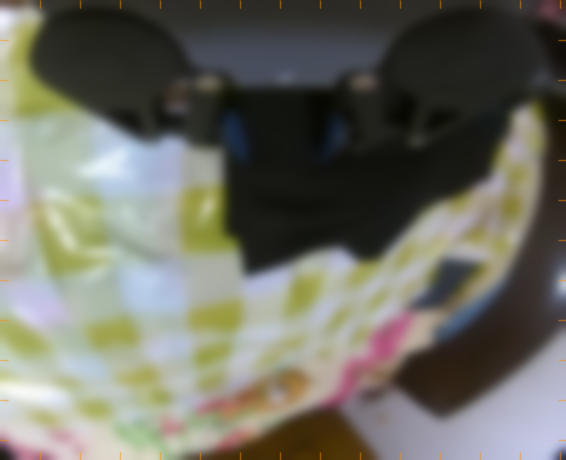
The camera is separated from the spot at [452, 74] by 1.7 in.
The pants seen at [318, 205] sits 6.8 in from the camera.
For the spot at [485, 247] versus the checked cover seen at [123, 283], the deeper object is the spot at [485, 247].
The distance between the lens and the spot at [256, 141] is 5.3 in.
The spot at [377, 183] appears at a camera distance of 7.1 in.
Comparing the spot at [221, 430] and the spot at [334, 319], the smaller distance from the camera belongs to the spot at [334, 319].
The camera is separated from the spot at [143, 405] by 12.2 in.
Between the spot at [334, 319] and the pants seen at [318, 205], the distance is 11.6 in.
